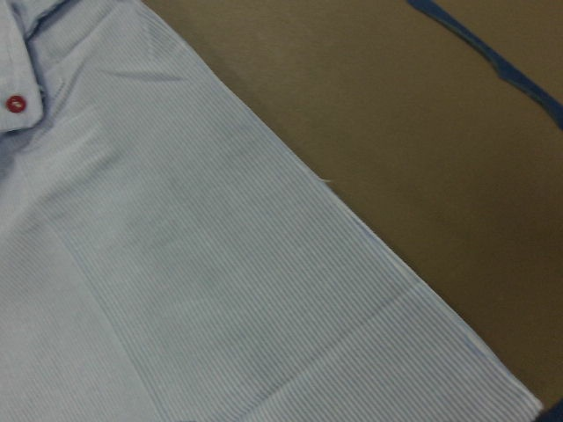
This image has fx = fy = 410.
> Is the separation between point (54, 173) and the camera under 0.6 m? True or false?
true
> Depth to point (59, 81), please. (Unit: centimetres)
30 cm
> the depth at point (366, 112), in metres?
0.24 m
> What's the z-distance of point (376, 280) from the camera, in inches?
9 in
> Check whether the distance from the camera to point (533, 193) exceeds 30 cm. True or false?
false
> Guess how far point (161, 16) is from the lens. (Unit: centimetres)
28 cm
